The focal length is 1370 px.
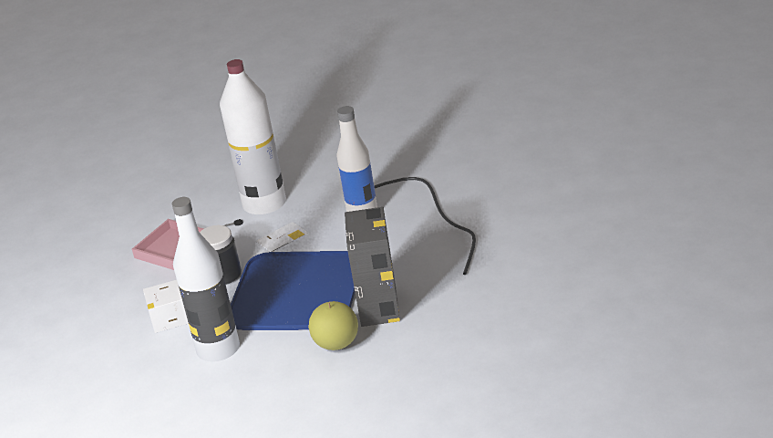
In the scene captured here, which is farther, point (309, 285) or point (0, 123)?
point (0, 123)

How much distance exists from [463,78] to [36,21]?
1239 millimetres

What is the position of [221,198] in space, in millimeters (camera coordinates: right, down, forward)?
(-332, -41, 2754)

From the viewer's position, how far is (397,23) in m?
3.307

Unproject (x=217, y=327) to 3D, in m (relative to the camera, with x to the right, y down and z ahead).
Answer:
(-0.282, 0.180, 2.289)

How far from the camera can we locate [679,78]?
2.913 meters

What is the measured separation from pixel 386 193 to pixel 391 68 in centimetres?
51.8

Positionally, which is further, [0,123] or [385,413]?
[0,123]

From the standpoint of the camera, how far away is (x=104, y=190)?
2.838m

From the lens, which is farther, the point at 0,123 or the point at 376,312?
the point at 0,123

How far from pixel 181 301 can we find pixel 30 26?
1.451 m

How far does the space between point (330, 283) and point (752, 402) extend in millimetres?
777

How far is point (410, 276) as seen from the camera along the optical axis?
245.4 centimetres

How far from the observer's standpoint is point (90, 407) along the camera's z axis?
2.269m

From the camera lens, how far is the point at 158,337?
2.403 meters

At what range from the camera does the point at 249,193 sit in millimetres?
2664

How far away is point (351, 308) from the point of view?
230.8cm
